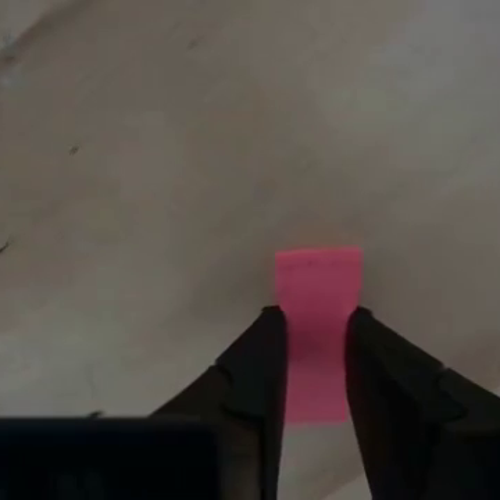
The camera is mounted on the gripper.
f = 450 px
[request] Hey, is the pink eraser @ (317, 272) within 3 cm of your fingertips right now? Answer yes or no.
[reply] Yes.
